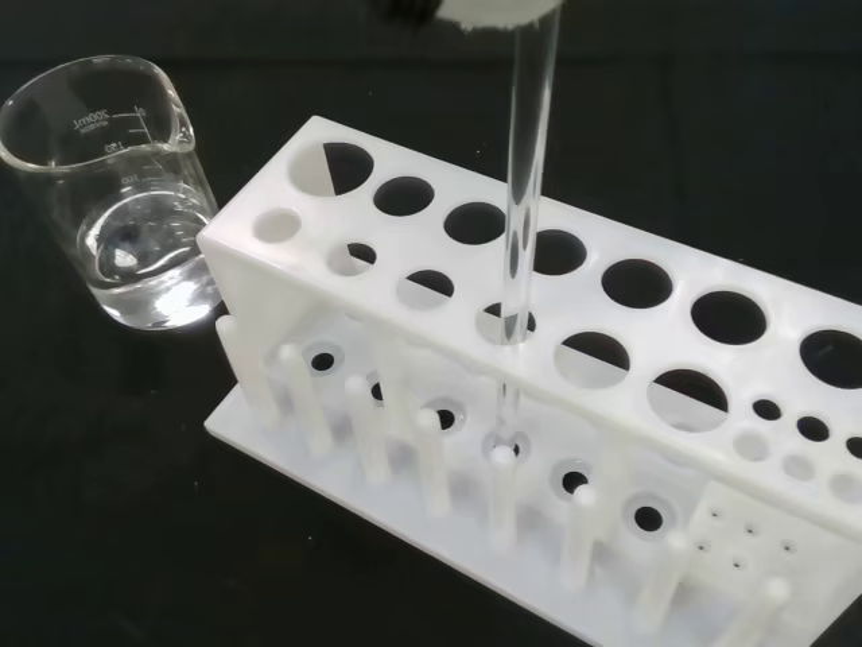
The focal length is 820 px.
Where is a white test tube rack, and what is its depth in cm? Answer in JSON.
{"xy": [653, 508], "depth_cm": 30.0}
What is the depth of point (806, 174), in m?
0.401
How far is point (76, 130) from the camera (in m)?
0.343
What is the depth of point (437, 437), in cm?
25.7
